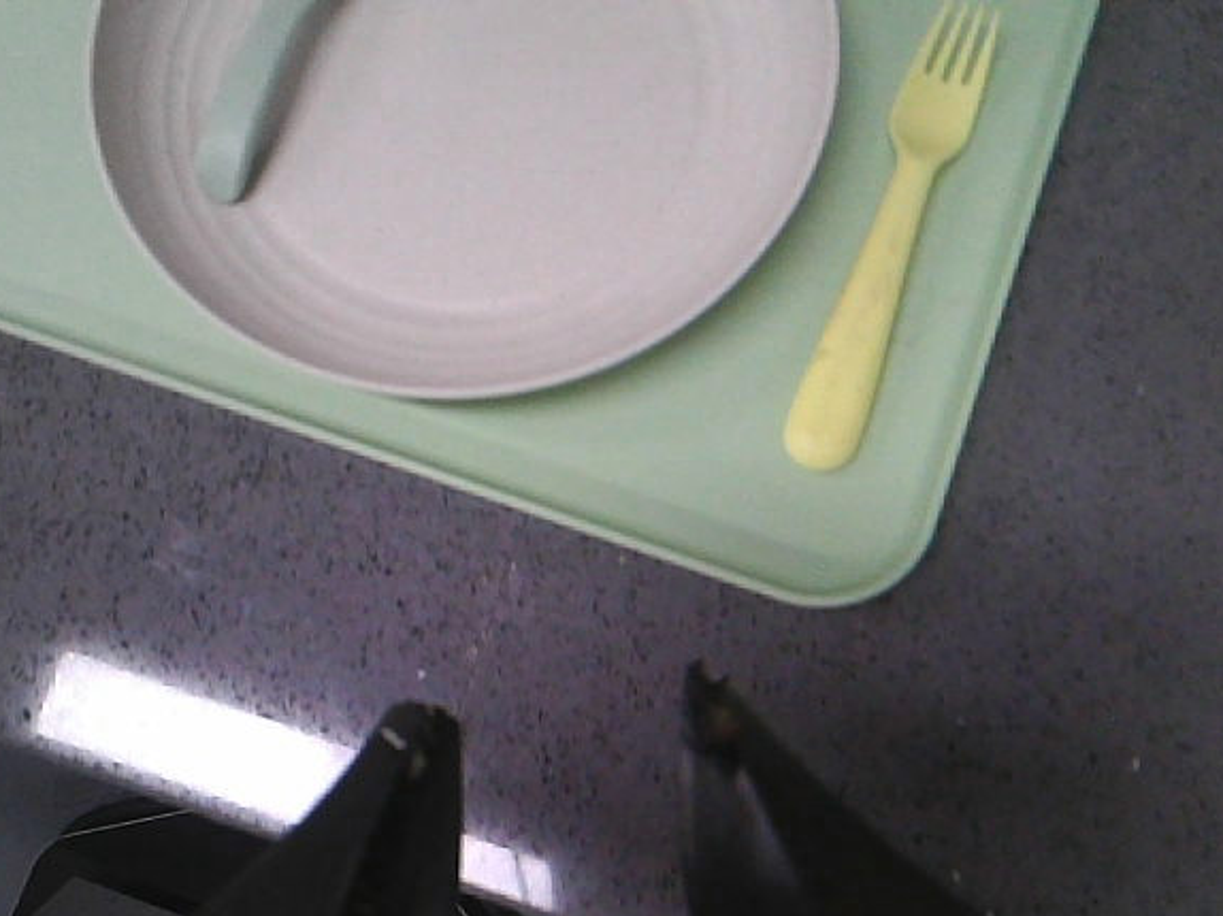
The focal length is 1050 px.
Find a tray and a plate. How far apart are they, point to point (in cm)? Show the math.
Tray: pixel (653, 456), depth ≈ 31.9 cm
Plate: pixel (506, 192), depth ≈ 33.6 cm
Offset across the image ≈ 9.6 cm
Depth offset = 33.6 - 31.9 = 1.7 cm
Total distance = sqrt(offset across the image^2 + depth offset^2) = sqrt(9.6^2 + 1.7^2) = 9.7 cm
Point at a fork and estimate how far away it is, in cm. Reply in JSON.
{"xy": [938, 101], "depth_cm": 33.4}
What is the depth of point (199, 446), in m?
0.328
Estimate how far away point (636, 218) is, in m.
0.332
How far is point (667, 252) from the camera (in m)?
0.327
